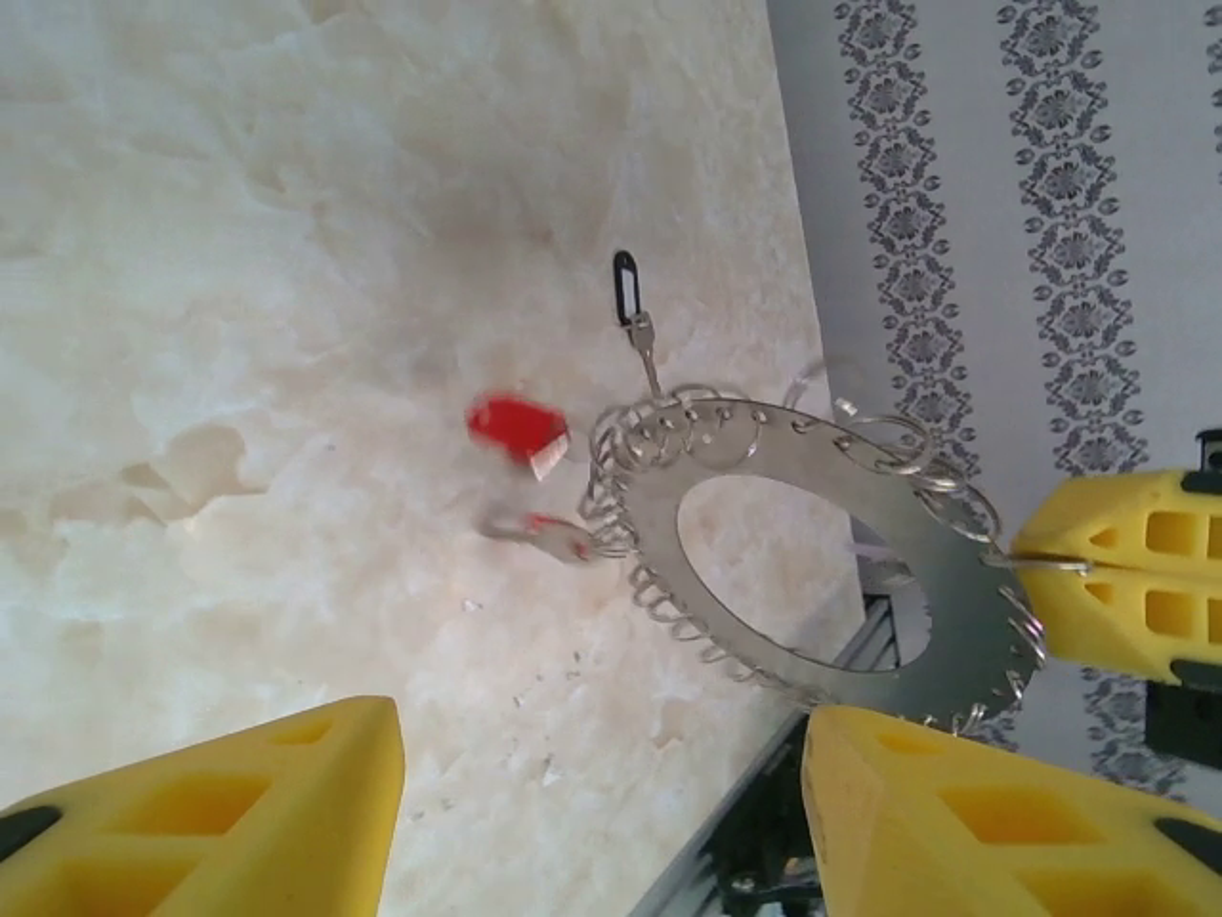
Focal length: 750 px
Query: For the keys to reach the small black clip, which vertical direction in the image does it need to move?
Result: up
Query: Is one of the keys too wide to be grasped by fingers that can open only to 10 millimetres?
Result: Yes.
